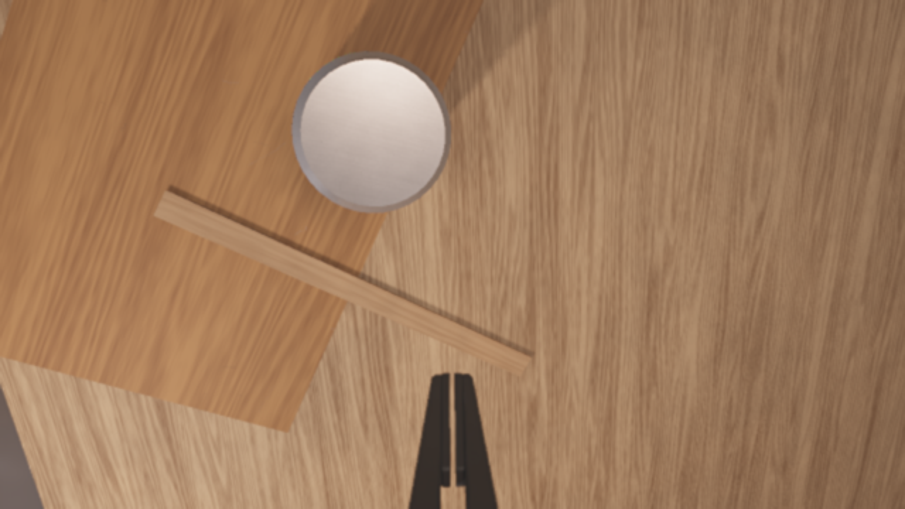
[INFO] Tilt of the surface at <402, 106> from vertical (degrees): 90
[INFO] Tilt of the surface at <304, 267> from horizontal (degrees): 0
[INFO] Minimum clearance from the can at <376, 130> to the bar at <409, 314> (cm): 5.7
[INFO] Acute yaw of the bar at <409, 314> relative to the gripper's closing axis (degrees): 31
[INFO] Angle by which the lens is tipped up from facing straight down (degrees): 21
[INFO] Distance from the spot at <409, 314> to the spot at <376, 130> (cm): 17.6
